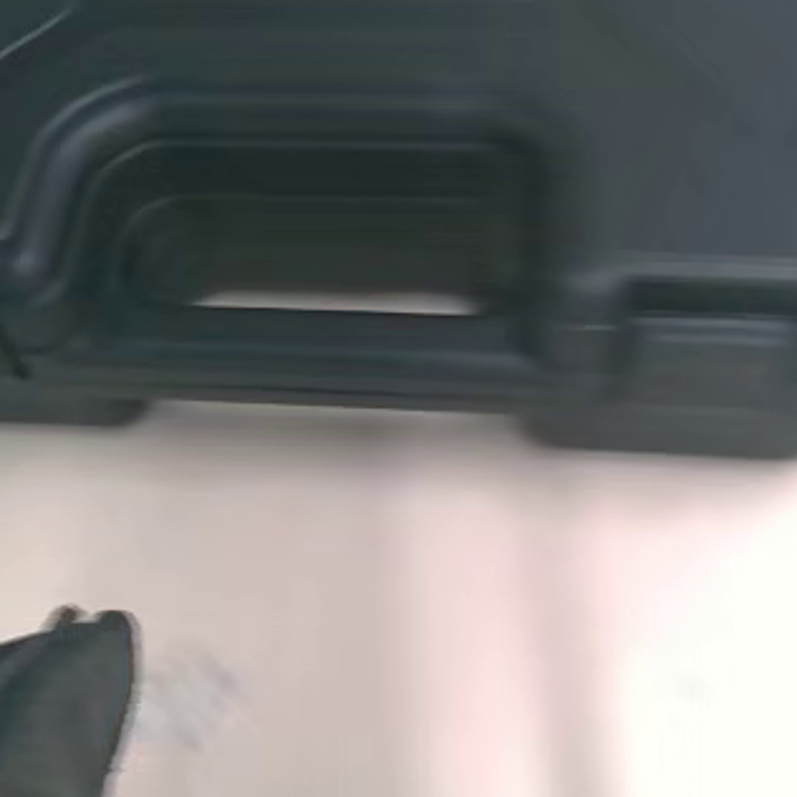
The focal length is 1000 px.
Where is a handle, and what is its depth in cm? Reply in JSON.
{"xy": [324, 361], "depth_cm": 19.2}
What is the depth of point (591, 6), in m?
0.187
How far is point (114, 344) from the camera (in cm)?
19.6
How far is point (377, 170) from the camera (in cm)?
19.8
